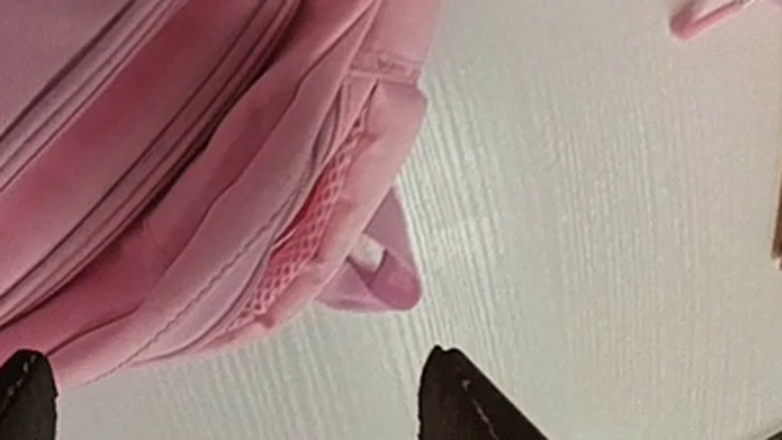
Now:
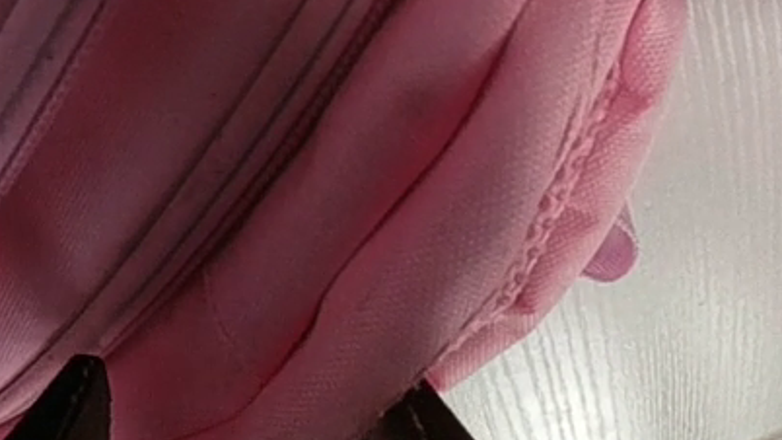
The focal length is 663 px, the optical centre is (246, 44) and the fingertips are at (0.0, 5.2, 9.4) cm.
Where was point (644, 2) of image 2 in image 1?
[376, 88]
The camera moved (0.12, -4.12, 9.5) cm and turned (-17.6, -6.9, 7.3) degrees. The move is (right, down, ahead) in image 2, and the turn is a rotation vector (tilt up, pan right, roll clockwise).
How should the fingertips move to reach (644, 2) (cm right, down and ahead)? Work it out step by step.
Same point in image 1: (376, 88)
Lens distortion: too large to triangulate
Estimated depth ≈ 9.2 cm
Right of the camera ≈ 6.3 cm
Down from the camera ≈ -0.7 cm
Offset = (right, down, depth) - fingertips = (6.3, -0.7, 9.2) - (0.0, 5.2, 9.4) = (6.3, -5.9, -0.2) cm
Would closing now pinch that exact spot? no
